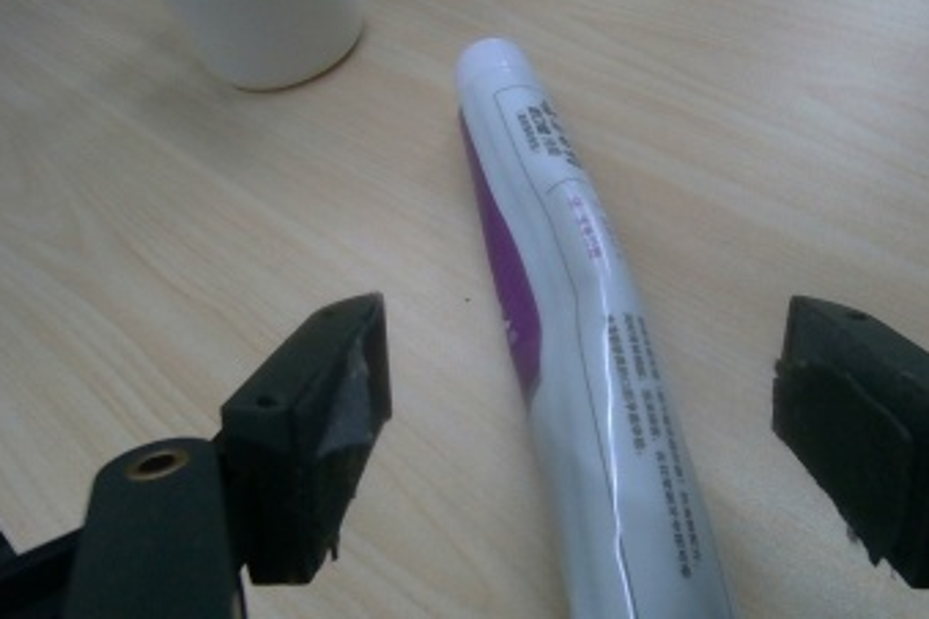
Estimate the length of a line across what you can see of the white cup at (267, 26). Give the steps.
Actual span: about 6.5 cm
Endpoints: (184, 26), (360, 26)
Span in the image = 360 - 184 = 176 px
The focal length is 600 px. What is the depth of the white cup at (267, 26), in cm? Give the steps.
Depth = focal length * actual span / span in the image = 600 * 6.5 / 176 = 22.2 cm
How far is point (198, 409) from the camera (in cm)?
16.6
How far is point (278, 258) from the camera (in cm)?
19.3
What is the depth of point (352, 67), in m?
0.25
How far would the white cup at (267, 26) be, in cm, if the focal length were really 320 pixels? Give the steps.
Depth = focal length * actual span / span in the image = 320 * 6.5 / 176 = 11.8 cm
